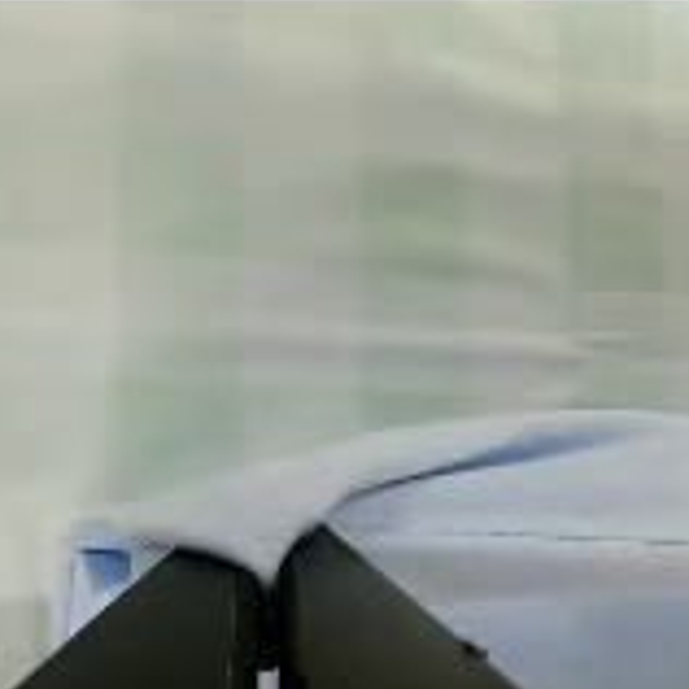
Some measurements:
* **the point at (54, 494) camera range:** 298 millimetres.
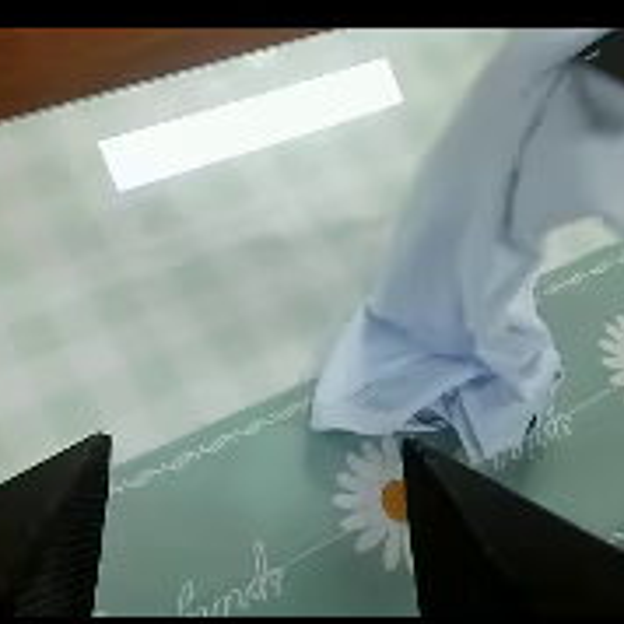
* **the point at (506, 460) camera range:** 757 millimetres.
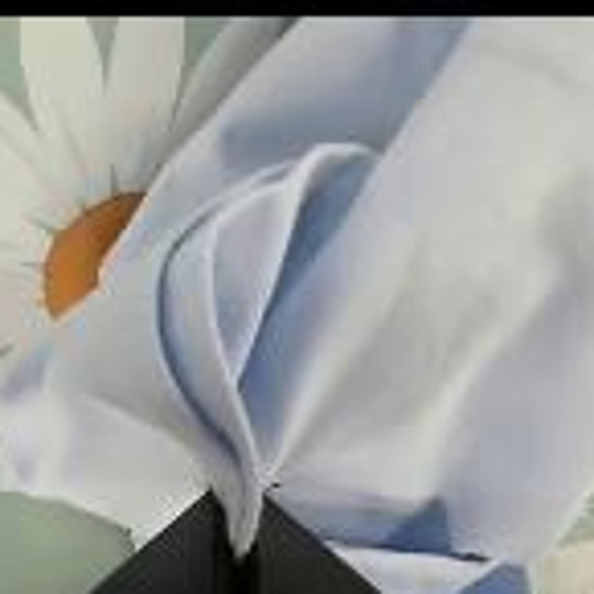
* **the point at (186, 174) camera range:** 187 millimetres.
